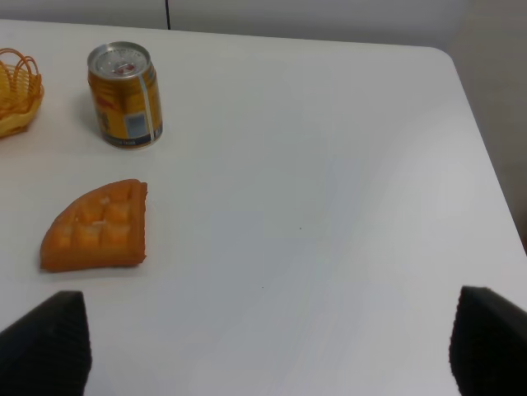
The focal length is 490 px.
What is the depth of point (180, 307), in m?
0.416
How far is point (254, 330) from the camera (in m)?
0.406
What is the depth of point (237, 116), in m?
0.570
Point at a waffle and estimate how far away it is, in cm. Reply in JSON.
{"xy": [103, 229], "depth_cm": 42.2}
